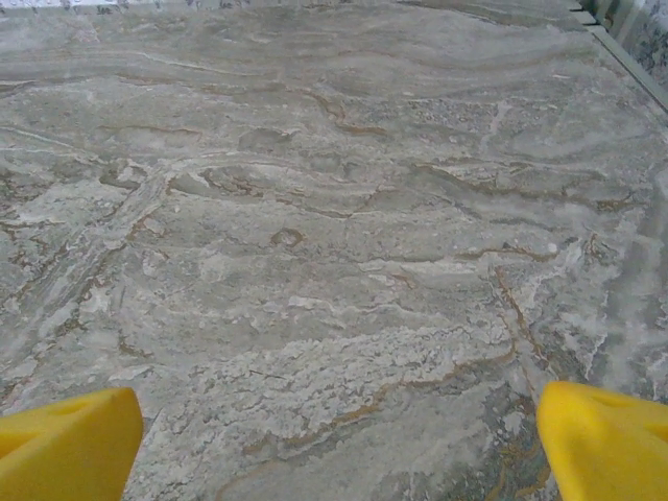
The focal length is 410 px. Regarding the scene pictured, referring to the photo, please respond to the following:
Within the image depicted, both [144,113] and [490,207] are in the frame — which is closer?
[490,207]

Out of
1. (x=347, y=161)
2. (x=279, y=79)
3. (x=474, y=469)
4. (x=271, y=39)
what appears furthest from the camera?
(x=271, y=39)

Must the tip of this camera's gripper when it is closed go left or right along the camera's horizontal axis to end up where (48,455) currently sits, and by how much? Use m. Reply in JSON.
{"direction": "left", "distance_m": 0.048}

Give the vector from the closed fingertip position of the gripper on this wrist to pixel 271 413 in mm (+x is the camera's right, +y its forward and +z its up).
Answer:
(-24, 53, -23)

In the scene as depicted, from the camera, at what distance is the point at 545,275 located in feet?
0.590

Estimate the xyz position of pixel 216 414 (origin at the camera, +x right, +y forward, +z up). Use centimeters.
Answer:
(-4.3, 14.6, -5.9)

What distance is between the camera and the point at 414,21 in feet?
1.093

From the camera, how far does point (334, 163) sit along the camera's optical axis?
228 mm

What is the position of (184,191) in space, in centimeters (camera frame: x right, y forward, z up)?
(-8.0, 21.6, 3.2)

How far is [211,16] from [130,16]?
0.233 feet

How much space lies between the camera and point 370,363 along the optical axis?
15.7cm

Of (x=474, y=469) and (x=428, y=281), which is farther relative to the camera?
(x=428, y=281)

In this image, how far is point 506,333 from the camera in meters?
0.163

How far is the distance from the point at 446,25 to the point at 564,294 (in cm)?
25.4

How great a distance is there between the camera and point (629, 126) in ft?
0.798

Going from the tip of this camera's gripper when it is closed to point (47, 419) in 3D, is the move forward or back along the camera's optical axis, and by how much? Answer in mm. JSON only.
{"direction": "back", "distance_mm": 18}

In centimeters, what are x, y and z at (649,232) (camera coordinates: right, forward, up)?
(15.1, 19.4, 0.9)

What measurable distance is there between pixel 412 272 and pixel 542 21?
11.11 inches

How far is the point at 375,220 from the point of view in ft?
0.659

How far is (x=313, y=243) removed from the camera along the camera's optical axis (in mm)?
193

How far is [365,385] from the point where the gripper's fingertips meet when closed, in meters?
0.061

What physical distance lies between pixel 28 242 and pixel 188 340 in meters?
0.104

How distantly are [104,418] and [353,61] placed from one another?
281 millimetres

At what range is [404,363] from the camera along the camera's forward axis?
156 millimetres

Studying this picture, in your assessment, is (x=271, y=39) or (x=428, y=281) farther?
(x=271, y=39)

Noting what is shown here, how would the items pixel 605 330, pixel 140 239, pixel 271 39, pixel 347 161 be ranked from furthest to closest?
1. pixel 271 39
2. pixel 347 161
3. pixel 140 239
4. pixel 605 330

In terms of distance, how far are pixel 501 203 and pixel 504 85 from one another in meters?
0.114
